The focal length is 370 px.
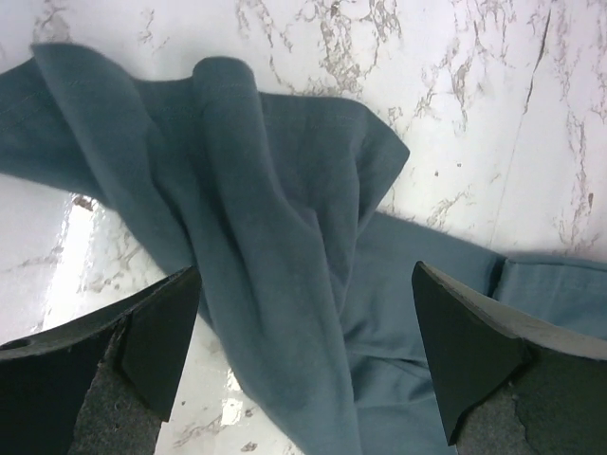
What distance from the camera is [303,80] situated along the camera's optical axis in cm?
23.6

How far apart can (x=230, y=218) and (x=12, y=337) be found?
0.132m

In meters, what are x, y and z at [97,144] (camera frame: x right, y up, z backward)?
(-0.095, 0.038, -0.166)

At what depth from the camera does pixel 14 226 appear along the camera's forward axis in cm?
19.0

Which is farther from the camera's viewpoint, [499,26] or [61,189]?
[499,26]

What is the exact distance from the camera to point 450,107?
0.279 m

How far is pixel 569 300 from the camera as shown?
0.349 meters

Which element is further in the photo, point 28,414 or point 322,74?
point 322,74

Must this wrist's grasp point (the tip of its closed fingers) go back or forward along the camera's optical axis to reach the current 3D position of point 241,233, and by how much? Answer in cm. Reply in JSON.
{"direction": "forward", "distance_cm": 5.0}

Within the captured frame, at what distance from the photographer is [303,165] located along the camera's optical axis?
0.232m

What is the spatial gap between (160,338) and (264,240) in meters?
0.092

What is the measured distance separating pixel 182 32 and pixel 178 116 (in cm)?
4.7

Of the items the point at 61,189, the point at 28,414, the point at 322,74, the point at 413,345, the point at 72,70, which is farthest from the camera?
the point at 413,345

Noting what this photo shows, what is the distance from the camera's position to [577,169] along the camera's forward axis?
0.339 meters

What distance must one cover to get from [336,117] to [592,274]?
0.305 m

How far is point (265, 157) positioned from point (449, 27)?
18.6 cm

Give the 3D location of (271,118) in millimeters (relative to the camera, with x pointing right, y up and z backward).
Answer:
(-23, 68, -228)

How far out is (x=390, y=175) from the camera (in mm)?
255

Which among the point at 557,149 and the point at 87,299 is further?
the point at 557,149

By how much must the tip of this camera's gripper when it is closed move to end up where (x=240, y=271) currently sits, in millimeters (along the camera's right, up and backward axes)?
(-36, -5, -57)

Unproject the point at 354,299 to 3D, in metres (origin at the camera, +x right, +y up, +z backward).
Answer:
(0.032, -0.049, -0.261)

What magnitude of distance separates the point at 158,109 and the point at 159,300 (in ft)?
0.439

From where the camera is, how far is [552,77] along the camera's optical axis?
31.5 centimetres

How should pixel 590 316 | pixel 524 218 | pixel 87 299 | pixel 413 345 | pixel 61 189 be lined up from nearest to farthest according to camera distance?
pixel 61 189 → pixel 87 299 → pixel 413 345 → pixel 524 218 → pixel 590 316

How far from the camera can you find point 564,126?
0.327 metres

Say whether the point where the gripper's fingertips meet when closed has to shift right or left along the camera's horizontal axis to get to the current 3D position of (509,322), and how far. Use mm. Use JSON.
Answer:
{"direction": "right", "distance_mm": 50}

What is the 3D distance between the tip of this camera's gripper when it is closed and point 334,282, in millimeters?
73
